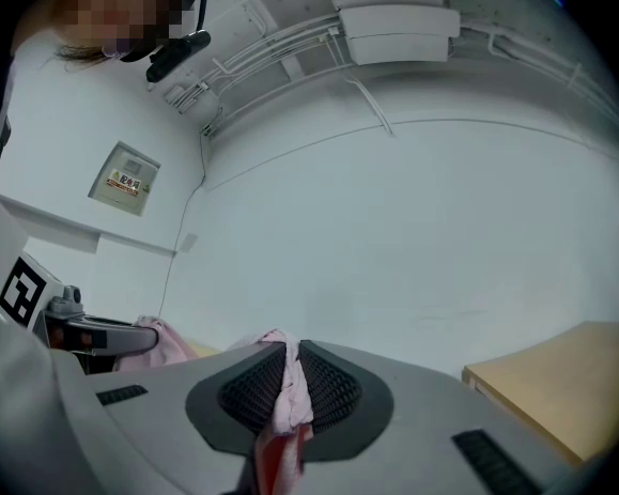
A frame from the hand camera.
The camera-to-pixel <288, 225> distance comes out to 87.8 centimeters.
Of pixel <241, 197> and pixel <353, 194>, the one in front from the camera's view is pixel <353, 194>.
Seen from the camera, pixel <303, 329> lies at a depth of 70.4 centimeters.
